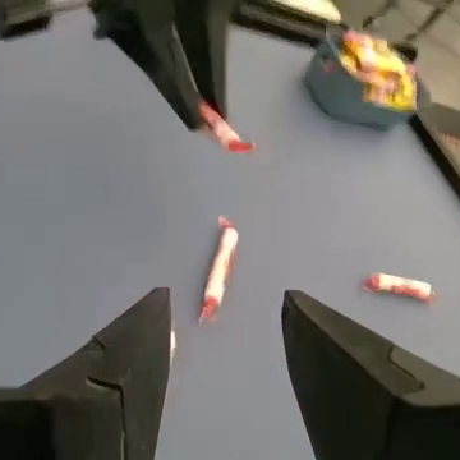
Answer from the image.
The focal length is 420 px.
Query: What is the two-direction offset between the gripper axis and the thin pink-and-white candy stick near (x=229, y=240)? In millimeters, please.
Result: 18 mm to the right; 61 mm down
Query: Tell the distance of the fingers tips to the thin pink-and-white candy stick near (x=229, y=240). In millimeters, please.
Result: approximately 206 mm
